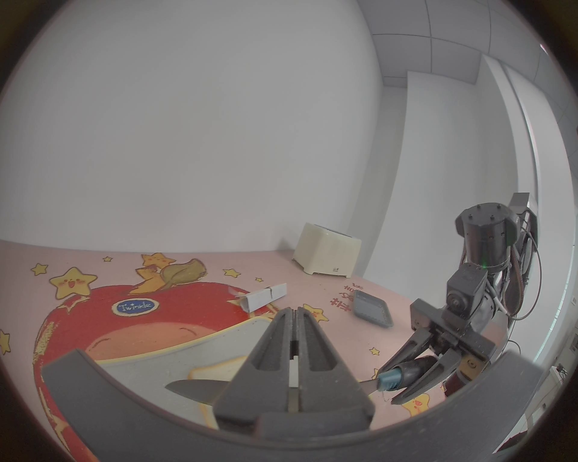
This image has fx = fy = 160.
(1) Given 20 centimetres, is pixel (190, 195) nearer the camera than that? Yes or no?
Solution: No.
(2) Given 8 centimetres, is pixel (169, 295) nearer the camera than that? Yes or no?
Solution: No.
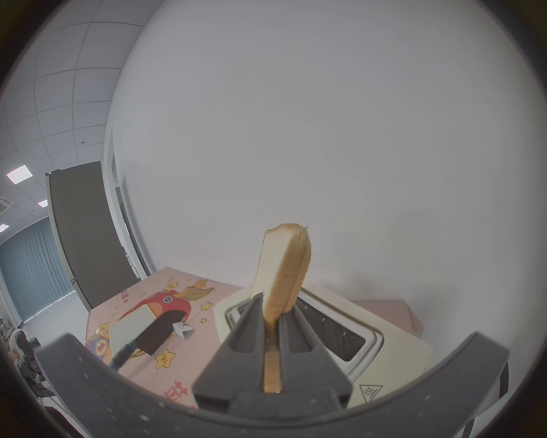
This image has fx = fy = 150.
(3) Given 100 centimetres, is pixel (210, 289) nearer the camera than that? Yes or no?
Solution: Yes.
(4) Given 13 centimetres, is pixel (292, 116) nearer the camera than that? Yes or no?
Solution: No.
